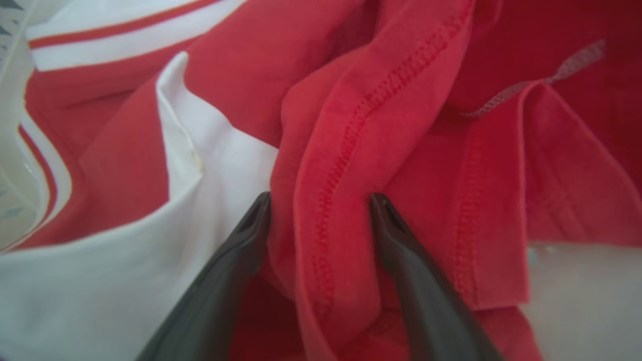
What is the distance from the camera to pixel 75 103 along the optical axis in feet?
0.447

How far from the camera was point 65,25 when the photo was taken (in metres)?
0.120

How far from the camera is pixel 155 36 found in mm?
136

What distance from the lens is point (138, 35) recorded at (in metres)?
0.133

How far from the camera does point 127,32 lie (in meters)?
0.132

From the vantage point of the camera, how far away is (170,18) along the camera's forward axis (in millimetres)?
136

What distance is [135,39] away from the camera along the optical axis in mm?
134

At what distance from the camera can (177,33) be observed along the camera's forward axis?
0.139 metres
